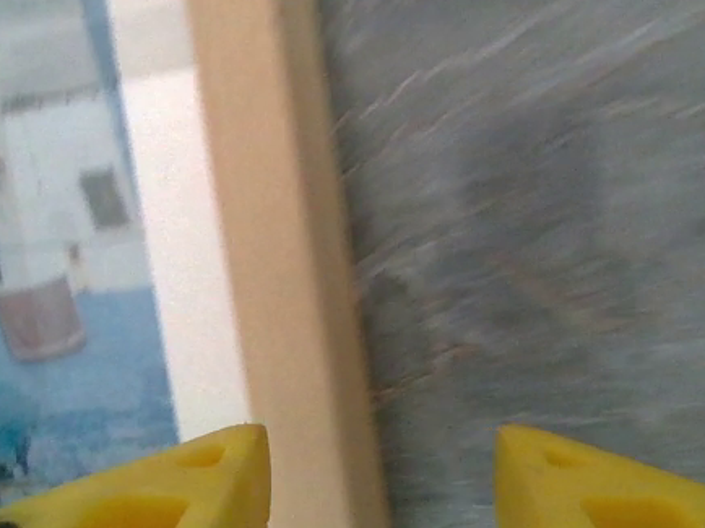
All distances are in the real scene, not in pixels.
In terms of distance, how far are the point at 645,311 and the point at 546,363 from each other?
0.076 feet

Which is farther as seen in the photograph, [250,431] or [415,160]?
[415,160]

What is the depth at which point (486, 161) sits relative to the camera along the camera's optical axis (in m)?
0.132

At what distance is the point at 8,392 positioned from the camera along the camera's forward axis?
0.174 meters

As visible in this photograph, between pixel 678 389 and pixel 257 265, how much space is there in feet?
0.298

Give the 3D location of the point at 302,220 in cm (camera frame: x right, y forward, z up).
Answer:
(-1.0, 12.8, 0.9)

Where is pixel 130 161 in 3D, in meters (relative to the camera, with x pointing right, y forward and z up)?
(-0.053, 0.154, 0.025)

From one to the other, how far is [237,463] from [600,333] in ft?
0.278

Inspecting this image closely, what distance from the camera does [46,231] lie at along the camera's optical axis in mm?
164

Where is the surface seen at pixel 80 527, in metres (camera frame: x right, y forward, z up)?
(-0.029, 0.071, -0.028)

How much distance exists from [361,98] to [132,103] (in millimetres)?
56

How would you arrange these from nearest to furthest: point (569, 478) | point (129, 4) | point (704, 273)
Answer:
point (569, 478) < point (704, 273) < point (129, 4)

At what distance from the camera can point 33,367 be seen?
17.2 centimetres

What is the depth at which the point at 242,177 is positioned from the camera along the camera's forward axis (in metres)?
0.130

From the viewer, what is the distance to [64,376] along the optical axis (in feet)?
0.556

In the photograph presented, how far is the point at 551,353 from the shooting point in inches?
5.35

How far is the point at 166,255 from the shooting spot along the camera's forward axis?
153mm

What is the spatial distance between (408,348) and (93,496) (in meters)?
0.081

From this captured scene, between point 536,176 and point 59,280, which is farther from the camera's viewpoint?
point 59,280

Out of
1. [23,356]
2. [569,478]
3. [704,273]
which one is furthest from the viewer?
[23,356]

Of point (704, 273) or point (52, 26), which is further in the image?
point (52, 26)

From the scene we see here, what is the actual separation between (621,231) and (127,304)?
11.7 cm

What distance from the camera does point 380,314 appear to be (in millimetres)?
144
